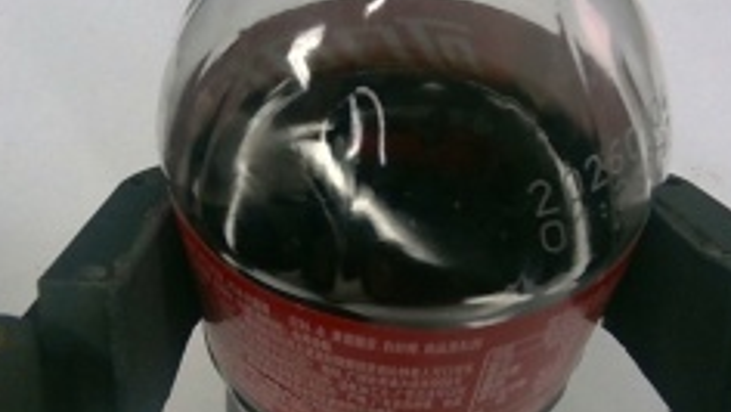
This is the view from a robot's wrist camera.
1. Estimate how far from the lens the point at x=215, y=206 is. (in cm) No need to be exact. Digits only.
8
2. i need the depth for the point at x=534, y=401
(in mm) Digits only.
92
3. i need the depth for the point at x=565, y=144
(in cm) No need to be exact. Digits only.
8
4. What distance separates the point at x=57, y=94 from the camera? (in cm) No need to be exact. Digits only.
27
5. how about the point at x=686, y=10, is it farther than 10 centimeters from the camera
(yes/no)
Yes.
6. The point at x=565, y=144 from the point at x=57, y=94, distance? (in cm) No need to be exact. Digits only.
25
